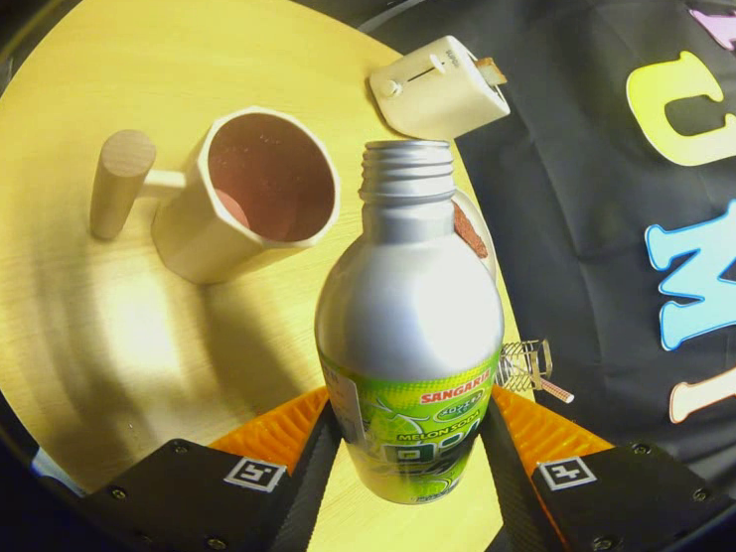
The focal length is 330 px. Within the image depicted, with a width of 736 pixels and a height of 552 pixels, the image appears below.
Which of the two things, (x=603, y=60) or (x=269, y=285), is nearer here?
(x=269, y=285)

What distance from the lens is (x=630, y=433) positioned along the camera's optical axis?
52.5cm

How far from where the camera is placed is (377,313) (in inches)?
3.31

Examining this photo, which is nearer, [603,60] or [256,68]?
[256,68]

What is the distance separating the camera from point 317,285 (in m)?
0.273

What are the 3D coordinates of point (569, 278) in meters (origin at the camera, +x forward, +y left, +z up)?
(0.597, -0.425, -0.011)

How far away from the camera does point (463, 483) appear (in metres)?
0.335

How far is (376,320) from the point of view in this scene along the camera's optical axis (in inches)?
3.31

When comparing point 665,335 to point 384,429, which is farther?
point 665,335

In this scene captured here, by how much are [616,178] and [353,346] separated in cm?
69.7

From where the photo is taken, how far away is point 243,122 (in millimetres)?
146

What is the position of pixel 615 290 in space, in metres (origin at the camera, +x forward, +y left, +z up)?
(0.536, -0.511, -0.042)

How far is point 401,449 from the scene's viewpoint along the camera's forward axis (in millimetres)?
101

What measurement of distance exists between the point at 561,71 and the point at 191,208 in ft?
2.640

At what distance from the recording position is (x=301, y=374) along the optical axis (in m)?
0.231

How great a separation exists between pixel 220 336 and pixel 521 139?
0.711 metres

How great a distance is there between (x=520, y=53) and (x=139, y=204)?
33.31 inches
